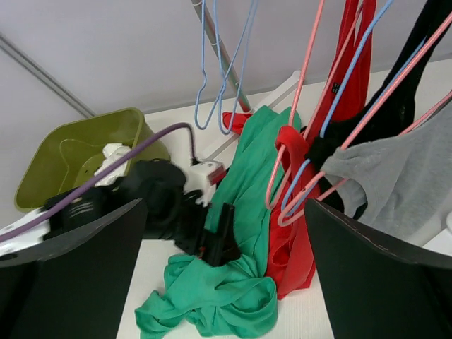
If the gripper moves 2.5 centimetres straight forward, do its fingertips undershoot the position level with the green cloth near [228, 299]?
Yes
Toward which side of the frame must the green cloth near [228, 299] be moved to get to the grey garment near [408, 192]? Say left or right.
right
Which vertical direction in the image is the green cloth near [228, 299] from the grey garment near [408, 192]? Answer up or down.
down
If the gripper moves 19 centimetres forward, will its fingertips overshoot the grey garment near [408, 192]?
Yes
